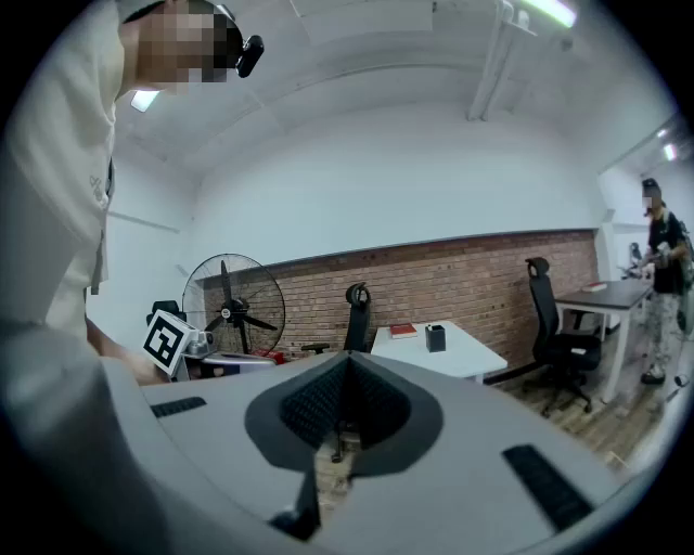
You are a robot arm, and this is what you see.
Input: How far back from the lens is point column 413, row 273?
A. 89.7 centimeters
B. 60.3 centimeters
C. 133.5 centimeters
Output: C
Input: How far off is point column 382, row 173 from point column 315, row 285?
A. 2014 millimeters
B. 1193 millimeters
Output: B
